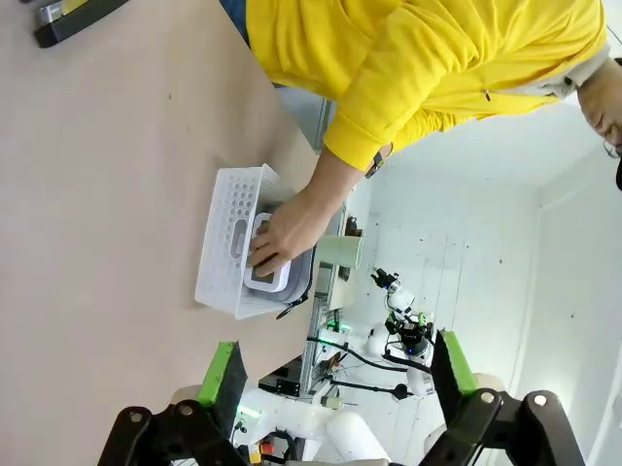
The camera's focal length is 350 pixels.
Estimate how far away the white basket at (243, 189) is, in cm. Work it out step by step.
Actual size ≈ 20.3 cm
Opposite edges: (239, 318), (249, 168)
Size in pixels = √((249 - 239)² + (318 - 168)²) = 150 px
Distance = focal length × actual size / size in pixels = 350 × 20.3 / 150 = 47.4 cm
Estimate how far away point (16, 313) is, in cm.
20.5
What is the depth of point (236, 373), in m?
0.123
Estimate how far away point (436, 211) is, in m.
3.549
